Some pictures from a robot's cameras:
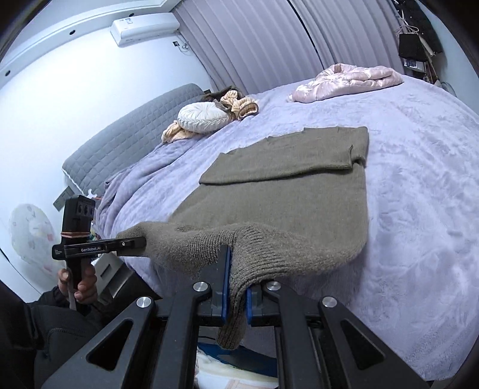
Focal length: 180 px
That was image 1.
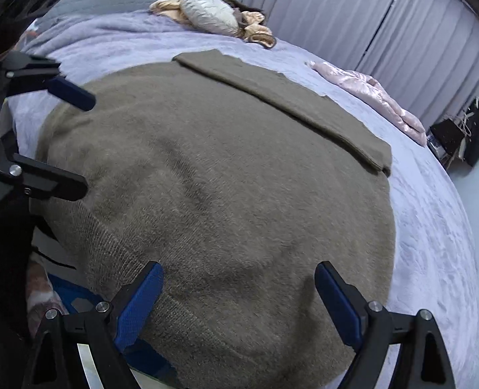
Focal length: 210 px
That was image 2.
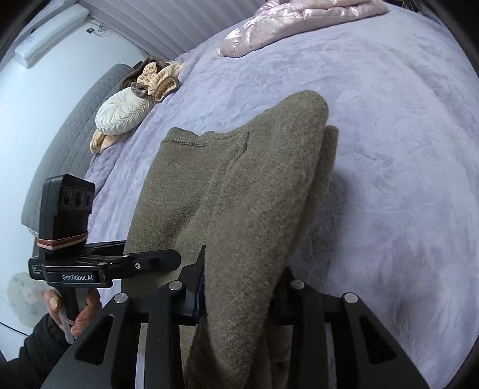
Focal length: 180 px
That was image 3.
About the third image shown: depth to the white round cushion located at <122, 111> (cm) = 65.7
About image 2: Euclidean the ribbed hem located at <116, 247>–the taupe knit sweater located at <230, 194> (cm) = 7.9
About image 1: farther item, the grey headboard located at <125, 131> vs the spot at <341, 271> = grey headboard located at <125, 131>
